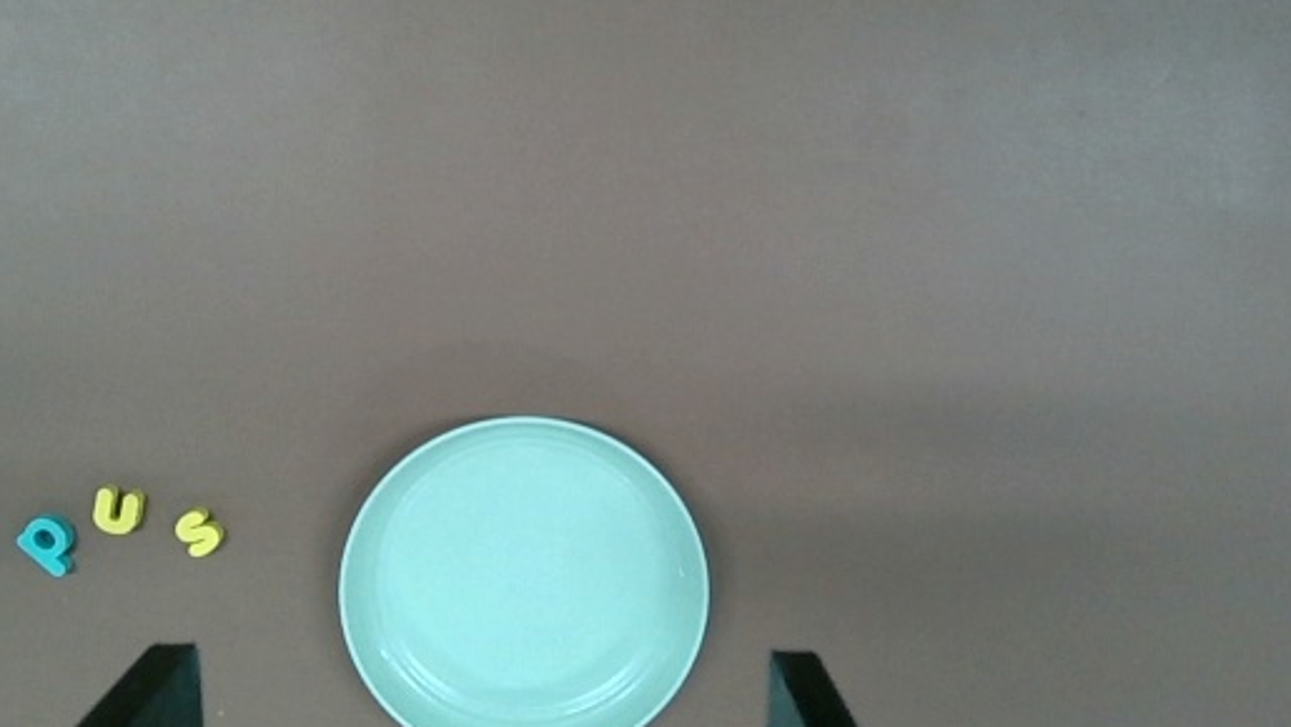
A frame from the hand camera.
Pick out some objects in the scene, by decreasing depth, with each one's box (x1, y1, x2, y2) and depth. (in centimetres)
- blue letter: [15, 514, 75, 579]; 53.7 cm
- yellow letter: [175, 509, 226, 557]; 53.2 cm
- yellow letter: [93, 486, 145, 536]; 53.0 cm

